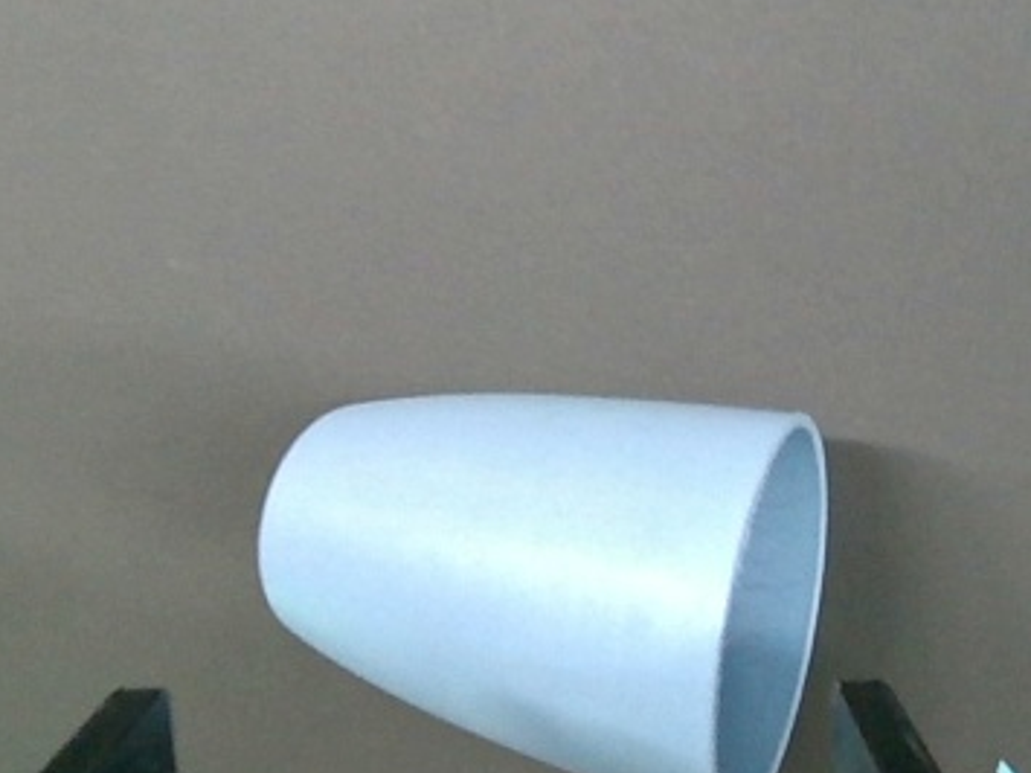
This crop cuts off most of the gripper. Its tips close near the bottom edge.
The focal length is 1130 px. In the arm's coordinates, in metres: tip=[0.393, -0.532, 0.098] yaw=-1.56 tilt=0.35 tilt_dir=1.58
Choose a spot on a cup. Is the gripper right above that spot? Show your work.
Cup: at (544, 597)
Going straight down, the gripper lands at: (577, 680)
Error right in the picture ≈ -0.007 m
Error up in the picture ≈ 0.014 m
Picture right, in the arm's axes = (cos(yaw), sin(yaw)) = (cos(-1.56), sin(-1.56)) = (0.011, -1.000)
Picture up, in the arm's axes = (-sin(yaw), cos(yaw)) = (1.000, 0.011)
Move = error right × picture right + error up × picture up = -0.007 × (0.011, -1.000) + 0.014 × (1.000, 0.011) = (0.014, 0.007) m
Target = tip + move = (0.393, -0.532) + (0.014, 0.007) = (0.407, -0.525) m
Distance to move = √(0.014² + 0.007²) = 0.016 m
Lined up (within 0.02 m)? 0.016 < 0.02, so yes
